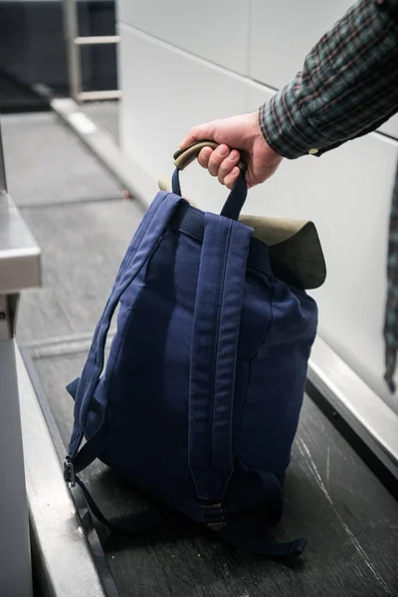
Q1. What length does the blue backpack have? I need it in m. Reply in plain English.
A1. In real life, the blue backpack is about 0.51 m long.

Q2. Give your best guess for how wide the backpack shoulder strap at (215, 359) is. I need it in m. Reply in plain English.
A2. In reality, the backpack shoulder strap at (215, 359) is 0.05 m wide.

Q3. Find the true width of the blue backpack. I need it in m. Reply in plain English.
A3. The width across the blue backpack works out to 0.32 m.

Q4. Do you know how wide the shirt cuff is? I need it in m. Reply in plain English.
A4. To fit around the shirt cuff, the fingers should spread 0.06 m.

